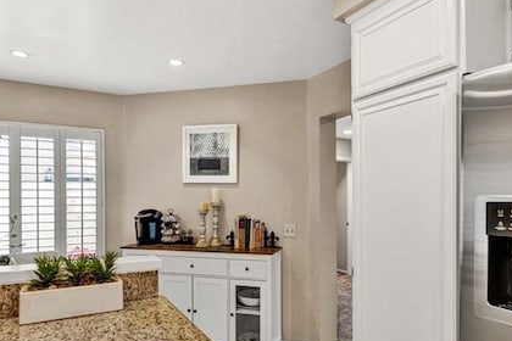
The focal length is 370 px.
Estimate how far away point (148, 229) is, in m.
3.76
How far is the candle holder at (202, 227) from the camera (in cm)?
374.0
